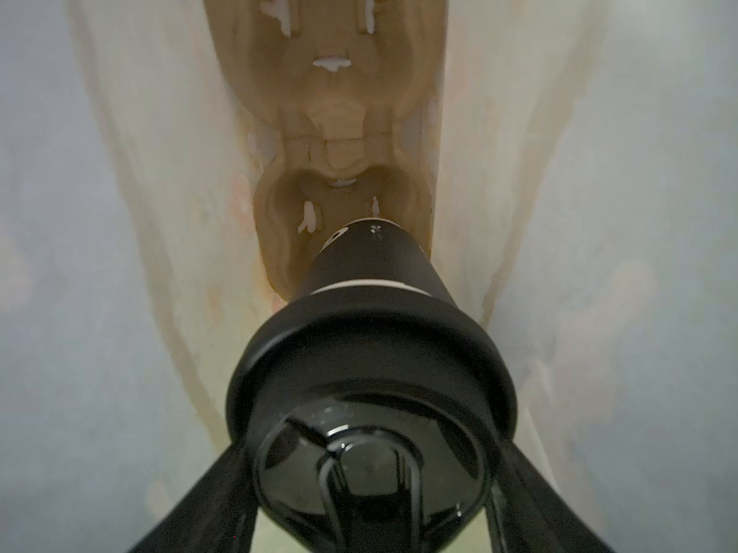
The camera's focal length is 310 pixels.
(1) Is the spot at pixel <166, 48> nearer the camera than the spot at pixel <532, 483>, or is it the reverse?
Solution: The spot at pixel <532, 483>.
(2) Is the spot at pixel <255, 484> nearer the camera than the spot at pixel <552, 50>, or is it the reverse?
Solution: The spot at pixel <255, 484>.
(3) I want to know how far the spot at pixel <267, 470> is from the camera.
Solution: Approx. 77 millimeters.
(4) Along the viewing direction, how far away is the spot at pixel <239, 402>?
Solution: Approx. 85 millimeters.
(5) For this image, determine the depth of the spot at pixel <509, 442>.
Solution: Approx. 86 millimeters.
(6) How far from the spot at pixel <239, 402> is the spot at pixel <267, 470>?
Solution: Approx. 18 millimeters.
